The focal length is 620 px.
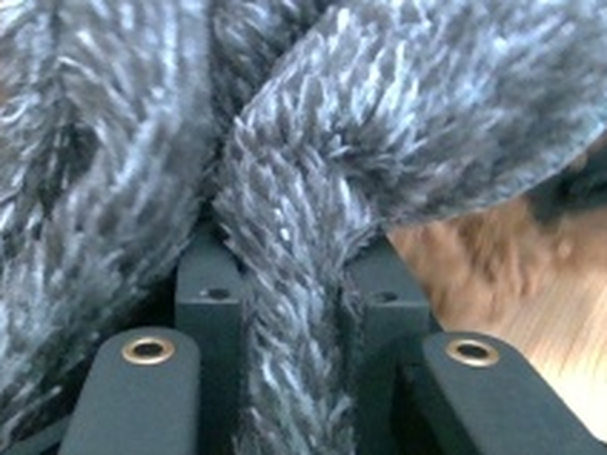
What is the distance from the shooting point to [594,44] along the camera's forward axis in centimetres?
9.7

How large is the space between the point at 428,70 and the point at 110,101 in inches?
1.80

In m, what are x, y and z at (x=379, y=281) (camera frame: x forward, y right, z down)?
(0.088, 0.010, 0.008)

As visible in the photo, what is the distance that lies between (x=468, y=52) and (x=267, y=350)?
0.05 meters

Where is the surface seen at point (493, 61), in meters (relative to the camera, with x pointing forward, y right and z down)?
(0.095, 0.027, -0.024)

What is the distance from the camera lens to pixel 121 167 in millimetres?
87

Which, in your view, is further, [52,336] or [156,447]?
[52,336]

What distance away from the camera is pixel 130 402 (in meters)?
0.07

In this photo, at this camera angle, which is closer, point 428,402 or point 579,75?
point 428,402

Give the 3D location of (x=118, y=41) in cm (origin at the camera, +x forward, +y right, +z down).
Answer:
(9.0, -2.7, -2.7)

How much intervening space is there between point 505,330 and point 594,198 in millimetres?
61

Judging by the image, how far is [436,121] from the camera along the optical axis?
0.309ft

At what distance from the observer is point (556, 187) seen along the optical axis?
19.9 cm

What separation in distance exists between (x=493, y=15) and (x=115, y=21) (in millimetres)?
54

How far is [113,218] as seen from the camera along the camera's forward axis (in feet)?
0.28

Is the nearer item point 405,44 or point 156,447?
point 156,447

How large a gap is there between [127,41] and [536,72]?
6.0 centimetres

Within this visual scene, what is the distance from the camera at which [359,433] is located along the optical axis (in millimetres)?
84

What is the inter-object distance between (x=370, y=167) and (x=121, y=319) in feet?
0.14

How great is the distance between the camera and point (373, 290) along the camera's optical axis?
0.09 metres

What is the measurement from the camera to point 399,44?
92 millimetres
